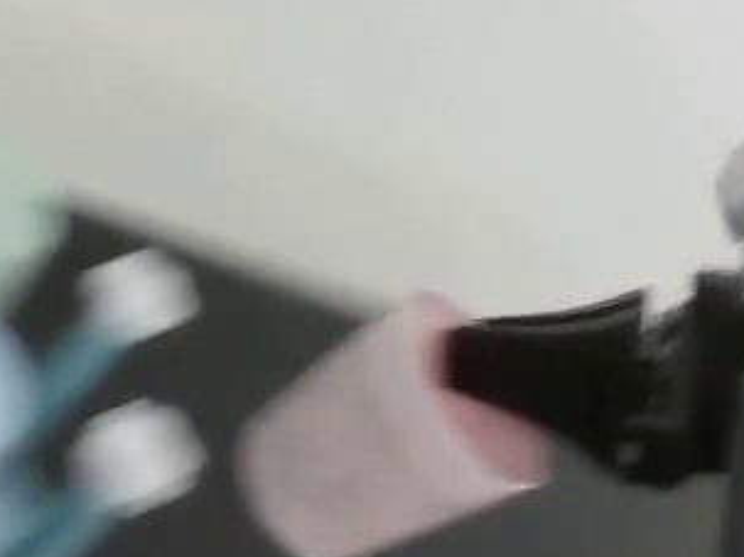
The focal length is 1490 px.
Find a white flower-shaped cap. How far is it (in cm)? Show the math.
Location: (138, 457)
Edges: (115, 410), (154, 506)
Size in the image = sqrt((154 - 115)^2 + (506 - 410)^2) = 104 px
Physical size ≈ 2.7 cm
Depth = focal length * physical size / size in the image = 1490 * 2.7 / 104 = 38.7 cm
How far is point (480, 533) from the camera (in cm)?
80.0
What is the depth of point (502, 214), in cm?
63.7
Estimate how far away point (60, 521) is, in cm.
40.4
